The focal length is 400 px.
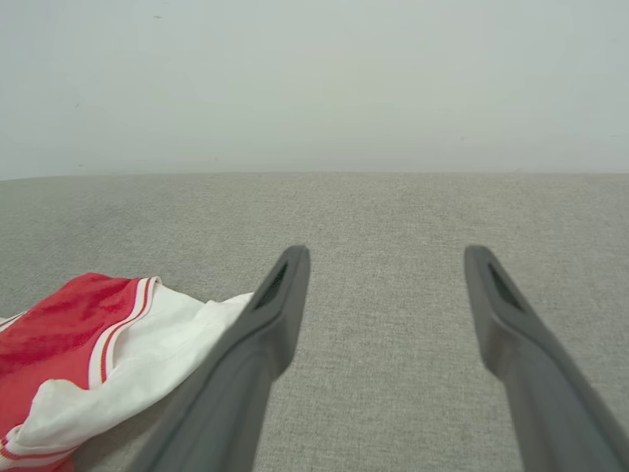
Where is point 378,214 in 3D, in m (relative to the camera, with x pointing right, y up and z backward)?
(0.060, 0.021, -0.370)

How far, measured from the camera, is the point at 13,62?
680mm

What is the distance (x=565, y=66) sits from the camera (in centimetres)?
45.4

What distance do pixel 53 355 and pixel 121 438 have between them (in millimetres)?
88

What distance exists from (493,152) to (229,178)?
1.208 ft

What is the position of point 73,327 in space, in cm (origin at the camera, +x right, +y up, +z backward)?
(-16.5, -6.3, -30.0)

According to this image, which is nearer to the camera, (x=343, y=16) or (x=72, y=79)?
(x=343, y=16)

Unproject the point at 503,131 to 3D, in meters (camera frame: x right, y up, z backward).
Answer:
(0.267, 0.149, -0.524)

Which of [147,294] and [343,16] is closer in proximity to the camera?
[147,294]

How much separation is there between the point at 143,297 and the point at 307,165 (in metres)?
0.382

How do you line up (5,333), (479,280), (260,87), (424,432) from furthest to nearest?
(260,87)
(5,333)
(424,432)
(479,280)

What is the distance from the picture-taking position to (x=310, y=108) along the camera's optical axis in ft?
1.915

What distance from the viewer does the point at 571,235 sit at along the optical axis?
30.1 cm

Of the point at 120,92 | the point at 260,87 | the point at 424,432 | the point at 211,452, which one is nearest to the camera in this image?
the point at 211,452

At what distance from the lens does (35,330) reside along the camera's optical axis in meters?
0.293

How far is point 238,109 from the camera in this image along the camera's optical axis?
0.617 meters

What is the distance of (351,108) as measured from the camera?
0.566 meters

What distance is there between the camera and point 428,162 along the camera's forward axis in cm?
58.2

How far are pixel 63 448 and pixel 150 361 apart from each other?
0.060 metres

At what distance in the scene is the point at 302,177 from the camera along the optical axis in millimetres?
473

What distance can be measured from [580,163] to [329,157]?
37.7cm

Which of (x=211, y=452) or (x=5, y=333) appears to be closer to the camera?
(x=211, y=452)

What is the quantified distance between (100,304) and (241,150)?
0.398 m
